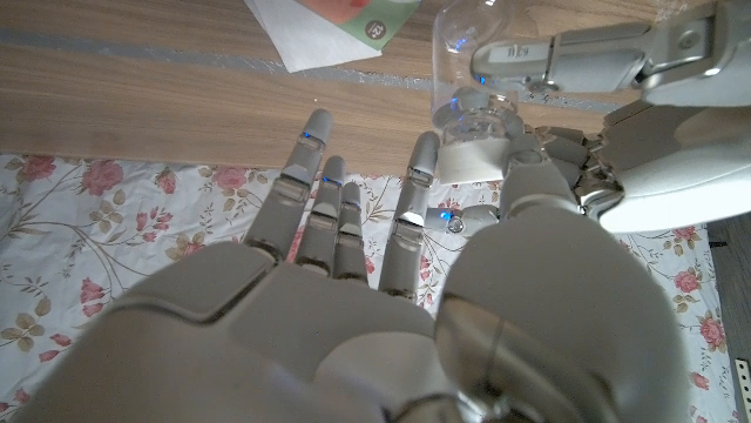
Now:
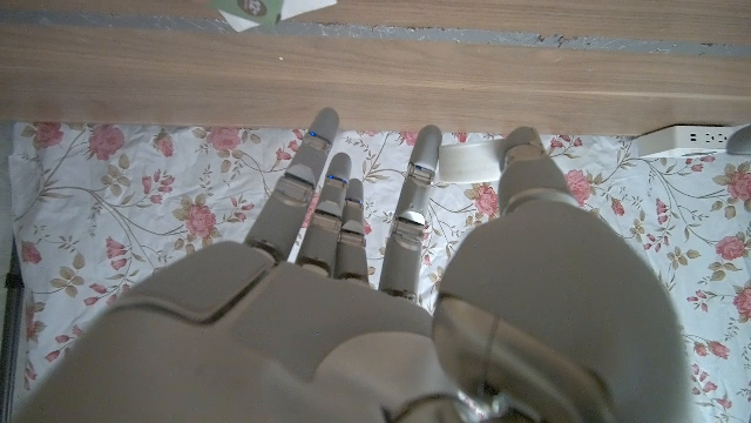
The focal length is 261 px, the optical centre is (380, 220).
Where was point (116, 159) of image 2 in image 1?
[111, 194]
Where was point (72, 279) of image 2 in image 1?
[30, 328]
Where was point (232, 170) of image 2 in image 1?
[236, 209]
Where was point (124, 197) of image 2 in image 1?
[113, 235]
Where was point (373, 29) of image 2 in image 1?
[403, 80]
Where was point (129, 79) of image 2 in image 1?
[159, 112]
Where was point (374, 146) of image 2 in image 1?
[377, 188]
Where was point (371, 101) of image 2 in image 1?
[382, 145]
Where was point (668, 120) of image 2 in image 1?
hidden
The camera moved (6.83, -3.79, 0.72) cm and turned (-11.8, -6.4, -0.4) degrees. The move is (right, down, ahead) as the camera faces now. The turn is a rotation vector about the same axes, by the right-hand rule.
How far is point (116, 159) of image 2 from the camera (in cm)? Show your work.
In image 1: (111, 194)
Lens distortion: small
Without the rotation = (111, 194) rotated by (11.8, 6.4, 0.4) degrees = (156, 142)
Parallax in x = 156 - 116 = 40 px
Pixels from centre = 156 - 380 = -224 px
Depth = (focal length × move right - pixels from centre × move ahead) / parallax = (261 × 6.83 - (-224) × 0.72) / 40 = (1782.63 - (-161.28)) / 40 = 1943.91 / 40 = 48.6 cm
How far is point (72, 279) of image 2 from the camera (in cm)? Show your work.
In image 1: (30, 328)
Lens distortion: small, but non-square pixels can throw off triangulation
Estimated depth ≈ 46.1 cm
